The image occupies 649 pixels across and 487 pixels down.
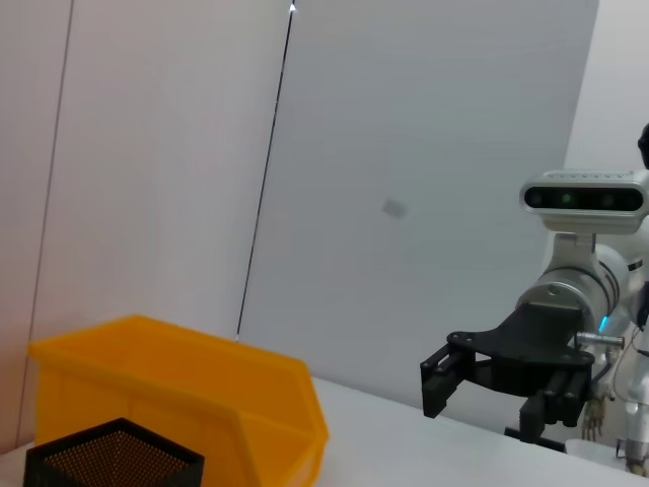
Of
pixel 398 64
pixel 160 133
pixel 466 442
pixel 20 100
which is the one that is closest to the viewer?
pixel 20 100

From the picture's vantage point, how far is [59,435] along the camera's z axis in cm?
48.4

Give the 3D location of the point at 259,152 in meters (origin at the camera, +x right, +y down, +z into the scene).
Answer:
(-0.082, -0.133, 0.875)

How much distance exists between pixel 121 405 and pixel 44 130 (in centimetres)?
23.5

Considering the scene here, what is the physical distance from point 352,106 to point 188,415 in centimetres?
53.8

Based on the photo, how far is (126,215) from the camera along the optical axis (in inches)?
25.00

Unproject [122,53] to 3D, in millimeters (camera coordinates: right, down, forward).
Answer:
(-182, -180, 582)

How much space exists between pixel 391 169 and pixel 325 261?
160mm

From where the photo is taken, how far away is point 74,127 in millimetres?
547

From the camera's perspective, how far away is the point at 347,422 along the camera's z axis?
0.744 meters

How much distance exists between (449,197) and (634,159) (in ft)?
6.254

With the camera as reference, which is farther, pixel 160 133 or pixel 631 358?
pixel 631 358

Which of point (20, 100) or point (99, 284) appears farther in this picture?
point (99, 284)

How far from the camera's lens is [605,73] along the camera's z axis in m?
2.404

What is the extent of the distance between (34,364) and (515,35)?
666mm

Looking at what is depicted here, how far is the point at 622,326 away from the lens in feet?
7.354

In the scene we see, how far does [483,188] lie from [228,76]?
1.158 ft

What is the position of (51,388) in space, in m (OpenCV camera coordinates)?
(-0.205, 0.110, 0.480)

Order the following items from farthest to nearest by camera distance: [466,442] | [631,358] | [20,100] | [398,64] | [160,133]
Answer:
[631,358], [398,64], [466,442], [160,133], [20,100]

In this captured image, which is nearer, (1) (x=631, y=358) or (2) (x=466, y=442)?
(2) (x=466, y=442)

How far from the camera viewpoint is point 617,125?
240.4 centimetres

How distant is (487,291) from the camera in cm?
80.7

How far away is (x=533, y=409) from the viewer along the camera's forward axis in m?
0.373
